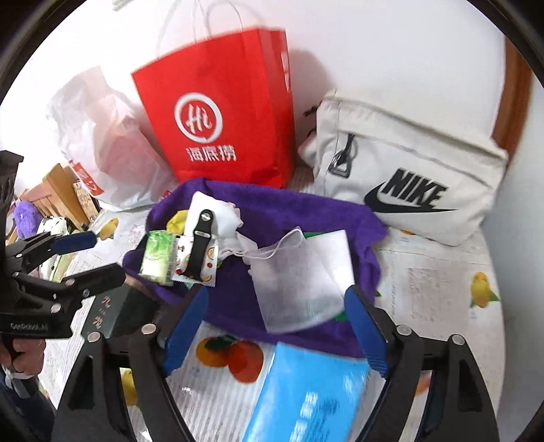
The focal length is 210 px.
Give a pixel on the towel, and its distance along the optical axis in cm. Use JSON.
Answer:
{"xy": [279, 211], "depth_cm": 32.4}

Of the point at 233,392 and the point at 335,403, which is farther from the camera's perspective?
the point at 233,392

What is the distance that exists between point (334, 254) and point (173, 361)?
0.198 meters

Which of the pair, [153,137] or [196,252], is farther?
[153,137]

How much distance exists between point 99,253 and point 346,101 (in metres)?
0.535

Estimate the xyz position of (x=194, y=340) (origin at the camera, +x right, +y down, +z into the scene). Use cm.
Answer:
(-10.2, 13.6, 22.2)

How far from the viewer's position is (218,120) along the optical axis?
259 mm

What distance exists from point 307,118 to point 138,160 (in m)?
0.334

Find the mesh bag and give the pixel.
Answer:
[296,282]

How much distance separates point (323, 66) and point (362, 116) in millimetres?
145

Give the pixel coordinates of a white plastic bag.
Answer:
(102, 136)

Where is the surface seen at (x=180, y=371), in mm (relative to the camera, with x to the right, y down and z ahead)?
(-120, 173, 196)

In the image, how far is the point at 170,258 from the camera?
0.255m

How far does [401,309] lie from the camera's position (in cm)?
21.6

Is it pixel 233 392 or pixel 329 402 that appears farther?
pixel 233 392

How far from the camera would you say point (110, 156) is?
27.2cm

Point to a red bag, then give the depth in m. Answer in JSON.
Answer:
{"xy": [221, 112], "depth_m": 0.248}

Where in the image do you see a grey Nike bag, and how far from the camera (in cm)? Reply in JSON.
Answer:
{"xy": [408, 170], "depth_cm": 22.7}

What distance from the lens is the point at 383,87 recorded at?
0.277m

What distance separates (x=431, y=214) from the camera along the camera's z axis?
0.238 meters

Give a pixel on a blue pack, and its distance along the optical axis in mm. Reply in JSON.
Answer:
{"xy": [306, 394], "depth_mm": 131}

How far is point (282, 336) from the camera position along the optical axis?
190 millimetres

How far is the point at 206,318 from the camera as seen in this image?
0.683 feet
